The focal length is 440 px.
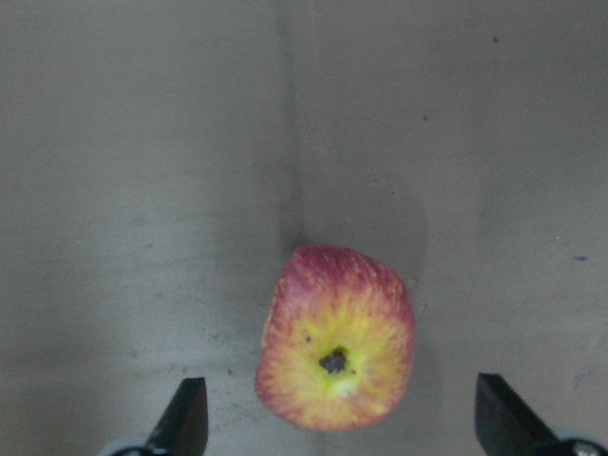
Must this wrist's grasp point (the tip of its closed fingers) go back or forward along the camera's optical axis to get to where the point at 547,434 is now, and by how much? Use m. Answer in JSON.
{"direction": "back", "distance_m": 0.050}

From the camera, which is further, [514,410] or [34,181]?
[34,181]

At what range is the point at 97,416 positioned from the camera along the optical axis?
0.214m

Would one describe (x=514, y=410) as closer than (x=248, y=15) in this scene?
Yes

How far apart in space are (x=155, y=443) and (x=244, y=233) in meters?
0.110

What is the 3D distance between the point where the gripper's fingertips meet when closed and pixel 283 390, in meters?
0.022

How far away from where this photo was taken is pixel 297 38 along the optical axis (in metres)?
0.199

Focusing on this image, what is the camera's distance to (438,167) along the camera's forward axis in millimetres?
206

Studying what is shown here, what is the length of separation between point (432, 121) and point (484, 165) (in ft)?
0.106

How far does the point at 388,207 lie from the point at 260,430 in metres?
0.125

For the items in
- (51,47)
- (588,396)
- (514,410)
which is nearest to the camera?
(514,410)

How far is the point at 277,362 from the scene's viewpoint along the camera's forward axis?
0.149 metres

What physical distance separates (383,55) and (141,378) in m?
0.190

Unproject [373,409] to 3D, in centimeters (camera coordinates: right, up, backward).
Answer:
(2.3, -6.1, -14.9)

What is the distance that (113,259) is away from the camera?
0.206 m

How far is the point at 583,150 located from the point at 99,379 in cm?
25.4

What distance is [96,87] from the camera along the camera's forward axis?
0.199m

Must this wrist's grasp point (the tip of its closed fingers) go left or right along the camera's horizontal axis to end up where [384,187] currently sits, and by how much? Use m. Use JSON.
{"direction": "right", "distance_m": 0.025}

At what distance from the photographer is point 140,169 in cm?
20.3

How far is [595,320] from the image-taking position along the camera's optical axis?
0.215 m

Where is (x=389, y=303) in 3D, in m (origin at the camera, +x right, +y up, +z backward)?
(0.028, -0.026, -0.150)

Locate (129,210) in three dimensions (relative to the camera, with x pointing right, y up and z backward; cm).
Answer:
(-8.2, 0.8, -20.4)

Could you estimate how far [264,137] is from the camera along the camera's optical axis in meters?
0.202

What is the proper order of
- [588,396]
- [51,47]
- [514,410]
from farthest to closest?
[588,396] > [51,47] > [514,410]

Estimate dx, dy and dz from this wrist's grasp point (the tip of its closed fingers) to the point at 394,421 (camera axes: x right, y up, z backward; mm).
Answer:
(32, -38, -58)

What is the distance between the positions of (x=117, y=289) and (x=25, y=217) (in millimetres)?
53
